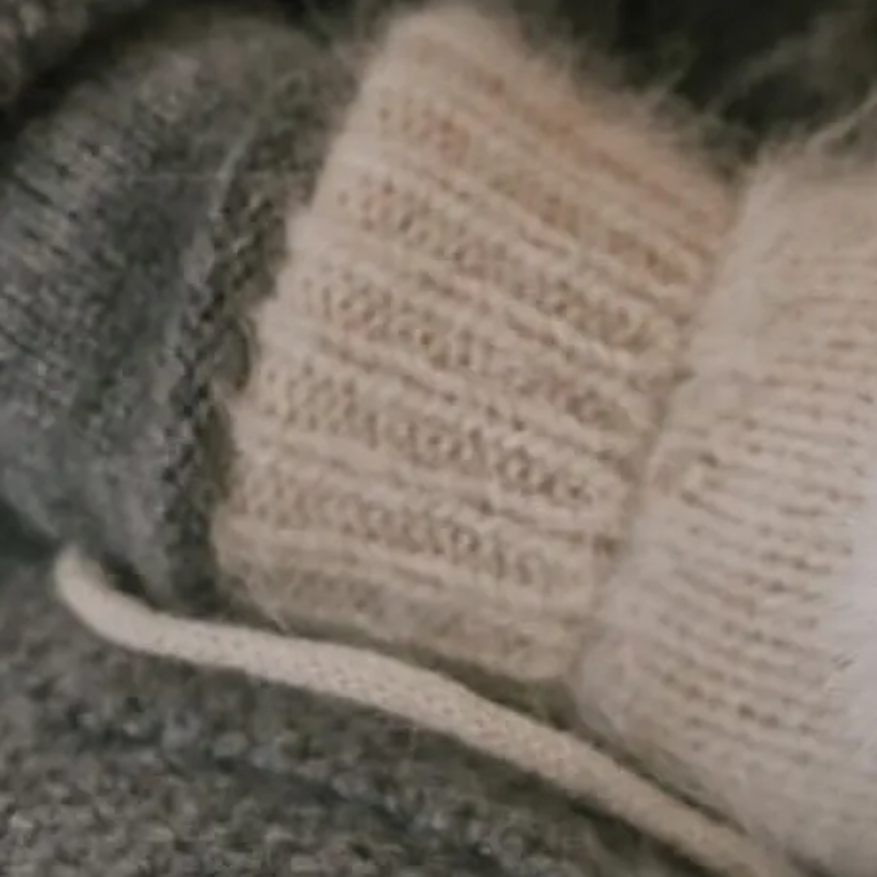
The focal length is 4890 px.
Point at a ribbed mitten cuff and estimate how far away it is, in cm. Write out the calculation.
Pixel: (466, 355)
Edges: (385, 640), (550, 62)
Apparent size = sqrt((550 - 385)^2 + (640 - 62)^2) = 601 px
True size: about 5.4 cm
Distance from the camera = focal length * true size / apparent size = 4890 * 5.4 / 601 = 43.9 cm
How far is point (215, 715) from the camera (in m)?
0.44
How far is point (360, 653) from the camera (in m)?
0.43
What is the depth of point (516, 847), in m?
0.42
